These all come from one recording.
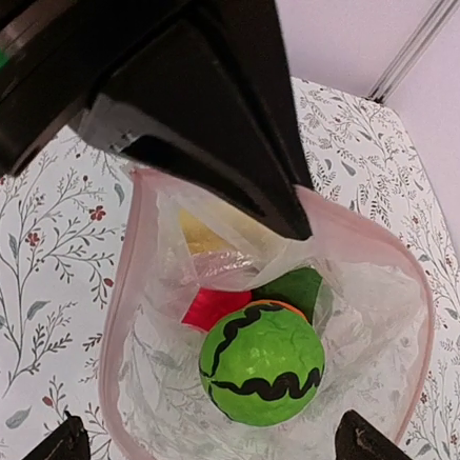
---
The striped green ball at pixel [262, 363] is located 10 cm from the end effector's fingertips.
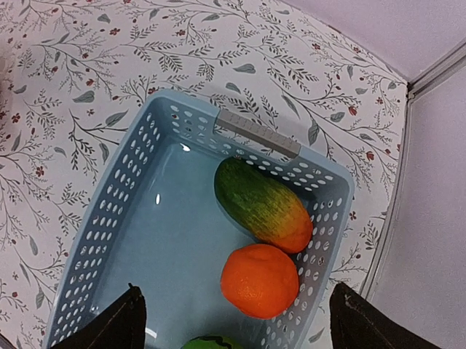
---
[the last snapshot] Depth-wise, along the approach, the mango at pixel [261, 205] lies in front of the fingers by 13 cm.
